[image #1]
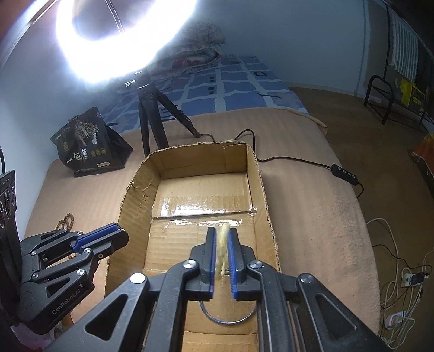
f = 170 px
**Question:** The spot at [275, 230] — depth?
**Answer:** That's 213 millimeters.

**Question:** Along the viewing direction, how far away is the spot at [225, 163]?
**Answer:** It's about 265 millimeters away.

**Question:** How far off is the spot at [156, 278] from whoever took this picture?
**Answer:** Approximately 69 millimeters.

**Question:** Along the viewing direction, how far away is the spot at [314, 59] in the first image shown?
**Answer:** Its depth is about 985 millimeters.

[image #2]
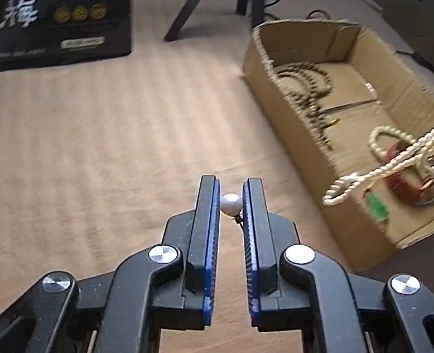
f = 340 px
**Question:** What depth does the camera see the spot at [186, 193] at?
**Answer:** About 287 millimeters from the camera.

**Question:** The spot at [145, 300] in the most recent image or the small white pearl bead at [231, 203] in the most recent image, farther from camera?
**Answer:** The small white pearl bead at [231, 203] in the most recent image is deeper.

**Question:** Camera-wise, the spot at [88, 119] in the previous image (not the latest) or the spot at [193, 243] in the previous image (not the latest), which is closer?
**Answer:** The spot at [193, 243] in the previous image (not the latest) is nearer.

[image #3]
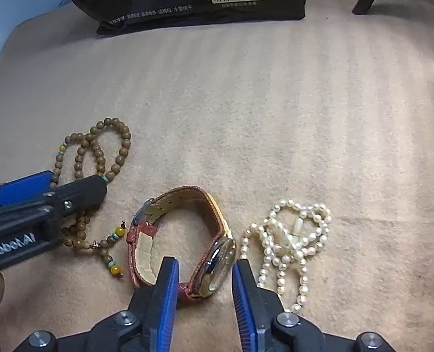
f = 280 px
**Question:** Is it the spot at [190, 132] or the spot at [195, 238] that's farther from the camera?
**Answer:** That would be the spot at [190, 132].

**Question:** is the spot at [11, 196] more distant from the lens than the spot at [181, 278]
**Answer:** yes

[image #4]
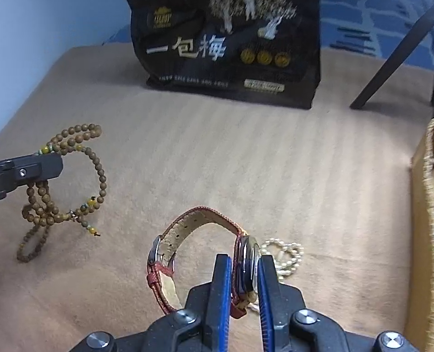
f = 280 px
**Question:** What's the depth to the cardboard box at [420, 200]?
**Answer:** The camera is 174 millimeters from the cardboard box at [420, 200].

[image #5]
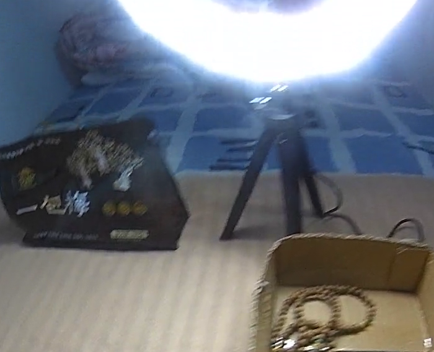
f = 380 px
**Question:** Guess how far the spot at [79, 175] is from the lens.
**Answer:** Looks like 437 millimeters.

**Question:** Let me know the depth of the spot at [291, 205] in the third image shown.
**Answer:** Roughly 147 millimeters from the viewpoint.

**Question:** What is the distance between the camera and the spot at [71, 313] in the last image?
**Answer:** Roughly 375 millimeters from the viewpoint.

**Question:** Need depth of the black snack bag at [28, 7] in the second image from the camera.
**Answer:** Depth: 287 millimeters.

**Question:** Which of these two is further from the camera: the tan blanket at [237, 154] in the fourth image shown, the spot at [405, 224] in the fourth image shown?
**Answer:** The tan blanket at [237, 154] in the fourth image shown, I'd say.

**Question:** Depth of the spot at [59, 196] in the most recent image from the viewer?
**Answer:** Around 458 millimeters.

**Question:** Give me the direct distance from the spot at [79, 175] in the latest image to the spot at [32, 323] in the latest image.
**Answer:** Close to 184 millimeters.

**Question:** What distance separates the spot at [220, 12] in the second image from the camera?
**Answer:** Approximately 446 millimeters.

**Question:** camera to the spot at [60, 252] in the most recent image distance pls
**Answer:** Close to 466 millimeters.

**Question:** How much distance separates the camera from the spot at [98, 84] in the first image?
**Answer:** That's 677 millimeters.

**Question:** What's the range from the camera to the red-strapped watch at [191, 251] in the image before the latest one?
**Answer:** 226 millimeters or so.

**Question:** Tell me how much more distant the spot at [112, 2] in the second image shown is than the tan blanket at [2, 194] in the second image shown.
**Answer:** About 60 millimeters.

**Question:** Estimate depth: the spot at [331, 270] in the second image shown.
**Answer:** It's roughly 79 millimeters from the lens.

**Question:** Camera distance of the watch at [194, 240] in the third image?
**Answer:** 154 millimeters, roughly.

